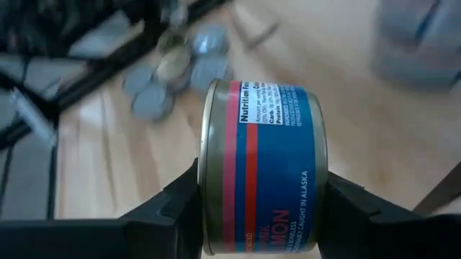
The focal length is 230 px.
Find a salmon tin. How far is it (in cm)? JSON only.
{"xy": [263, 167], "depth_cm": 8.1}
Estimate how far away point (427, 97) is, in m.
0.316
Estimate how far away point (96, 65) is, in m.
0.596
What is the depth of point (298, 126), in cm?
8.7
